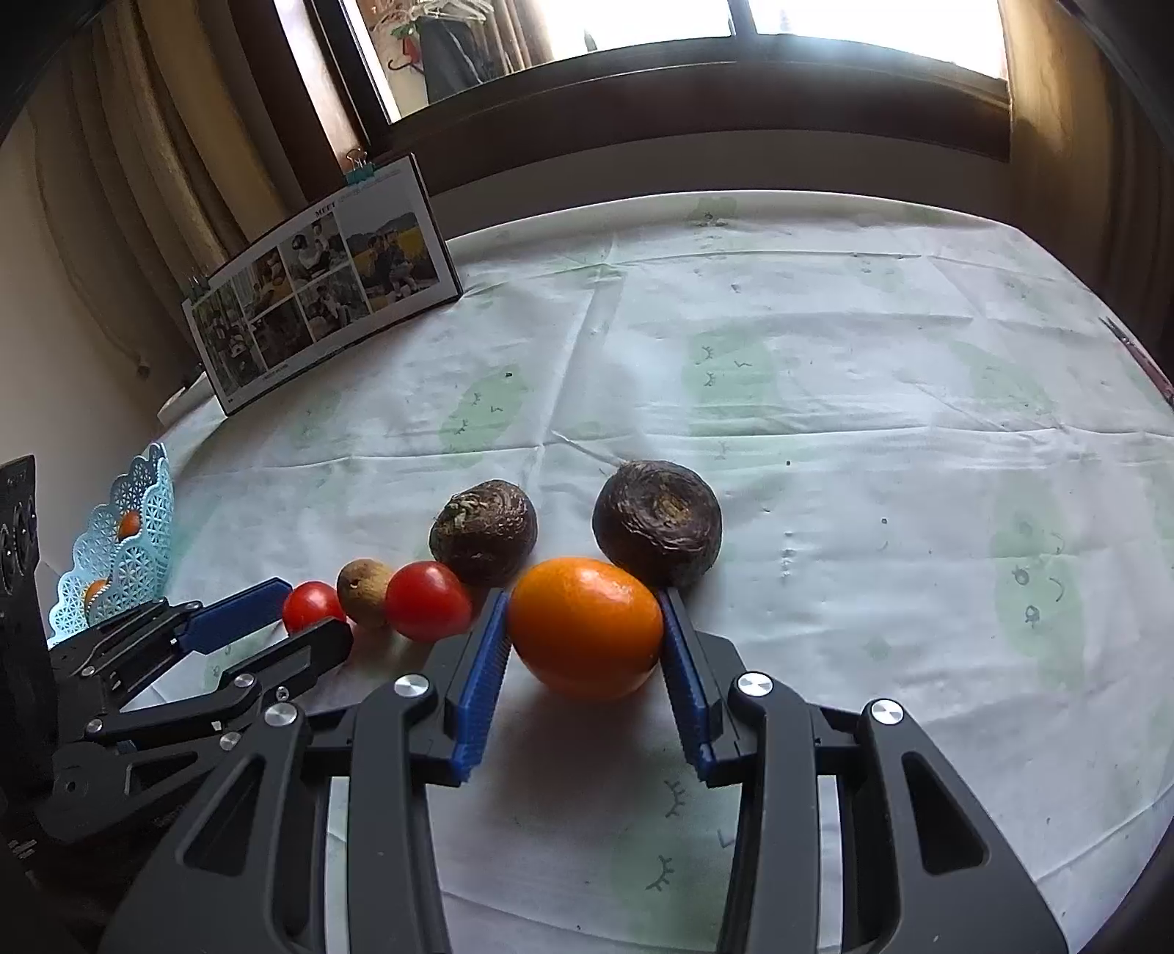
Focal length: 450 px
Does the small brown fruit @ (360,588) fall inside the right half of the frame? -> No
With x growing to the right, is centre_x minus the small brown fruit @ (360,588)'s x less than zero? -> No
